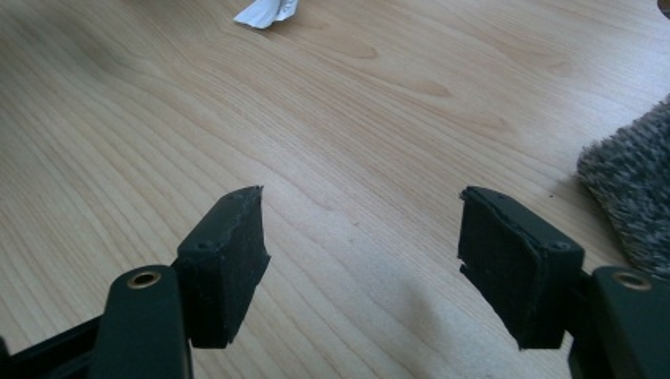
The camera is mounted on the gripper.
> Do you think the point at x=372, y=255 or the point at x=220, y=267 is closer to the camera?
The point at x=220, y=267
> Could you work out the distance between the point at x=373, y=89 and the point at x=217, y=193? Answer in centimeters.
10.0 cm
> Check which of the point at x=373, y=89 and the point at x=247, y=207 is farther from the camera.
The point at x=373, y=89
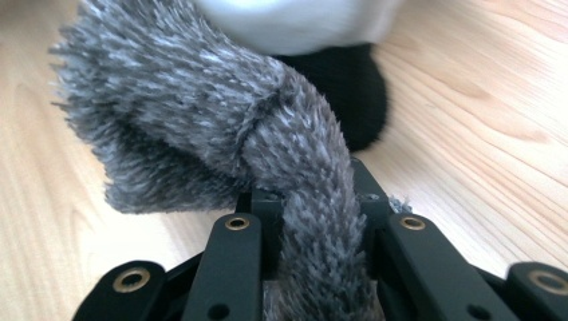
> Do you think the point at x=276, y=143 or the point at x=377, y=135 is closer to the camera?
The point at x=276, y=143
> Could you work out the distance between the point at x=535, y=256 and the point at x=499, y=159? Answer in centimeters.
4.6 cm
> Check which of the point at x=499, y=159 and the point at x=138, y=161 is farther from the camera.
The point at x=499, y=159
